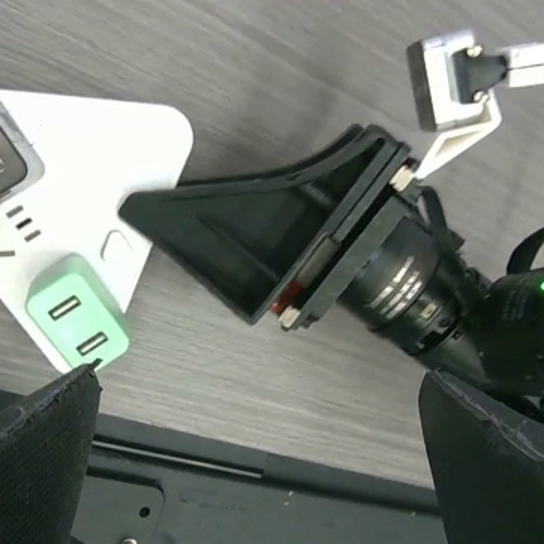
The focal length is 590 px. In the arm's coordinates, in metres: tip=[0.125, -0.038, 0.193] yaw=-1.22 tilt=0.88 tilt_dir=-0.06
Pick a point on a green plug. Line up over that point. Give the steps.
Green plug: pixel (74, 309)
Spot straight below the gripper: (125, 318)
Gap right in the picture ≈ -0.031 m
Gap up in the picture ≈ 0.009 m
Picture right, in the arm's axes = (cos(yaw), sin(yaw)) = (cos(-1.22), sin(-1.22)) = (0.344, -0.939)
Picture up, in the arm's axes = (-sin(yaw), cos(yaw)) = (0.939, 0.344)
Move = gap right × picture right + gap up × picture up = -0.031 × (0.344, -0.939) + 0.009 × (0.939, 0.344) = (-0.002, 0.032) m
New position = tip + move = (0.125, -0.038) + (-0.002, 0.032) = (0.123, -0.006) m
Length of the move = √((-0.002)² + 0.032²) = 0.032 m
Lined up before moving (within 0.02 m)? 0.032 ≥ 0.02, so no
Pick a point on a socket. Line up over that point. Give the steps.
Socket: pixel (104, 149)
Spot straight below the gripper: (125, 318)
Gap right in the picture ≈ -0.010 m
Gap up in the picture ≈ 0.080 m
Picture right, in the arm's axes = (cos(yaw), sin(yaw)) = (cos(-1.22), sin(-1.22)) = (0.344, -0.939)
Picture up, in the arm's axes = (-sin(yaw), cos(yaw)) = (0.939, 0.344)
Move = gap right × picture right + gap up × picture up = -0.010 × (0.344, -0.939) + 0.080 × (0.939, 0.344) = (0.072, 0.037) m
New position = tip + move = (0.125, -0.038) + (0.072, 0.037) = (0.197, -0.001) m
Length of the move = √(0.072² + 0.037²) = 0.081 m
Lined up before moving (within 0.02 m)? 0.081 ≥ 0.02, so no
